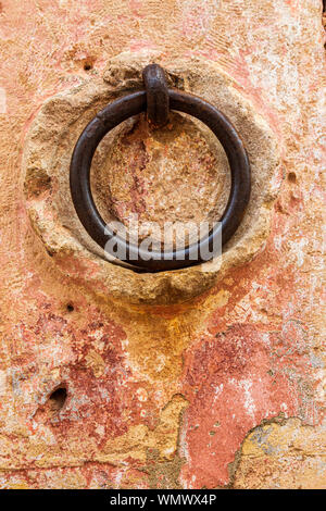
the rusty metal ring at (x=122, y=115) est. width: 15.2 cm
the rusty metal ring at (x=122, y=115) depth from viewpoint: 62.6 cm
